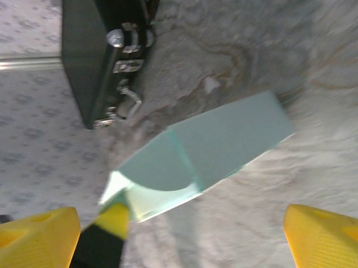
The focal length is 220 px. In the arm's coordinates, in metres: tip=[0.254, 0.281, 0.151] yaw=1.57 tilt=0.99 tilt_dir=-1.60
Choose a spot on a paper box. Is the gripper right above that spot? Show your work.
Paper box: at (224, 139)
Spot straight below the gripper: (330, 139)
Offset right in the image ≈ -0.031 m
Offset up in the image ≈ 0.010 m
Image right, in the arm's axes = (cos(yaw), sin(yaw)) = (cos(1.57), sin(1.57)) = (0.001, 1.000)
Image up, in the arm's axes = (-sin(yaw), cos(yaw)) = (-1.000, 0.001)
Move = offset right * image right + offset up * image up = -0.031 * (0.001, 1.000) + 0.010 * (-1.000, 0.001) = (-0.010, -0.031) m
Goal = tip + move = (0.254, 0.281) + (-0.010, -0.031) = (0.244, 0.250) m
Length of the move = sqrt((-0.010)^2 + (-0.031)^2) = 0.033 m
Lined up (within 0.02 m)? 0.033 >= 0.02, so no
